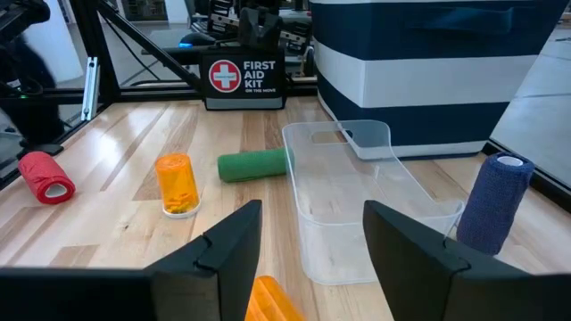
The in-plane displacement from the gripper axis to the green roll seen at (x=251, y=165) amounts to 6.0 cm left and 9.0 cm down.
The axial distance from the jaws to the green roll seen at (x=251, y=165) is 27.8 cm.
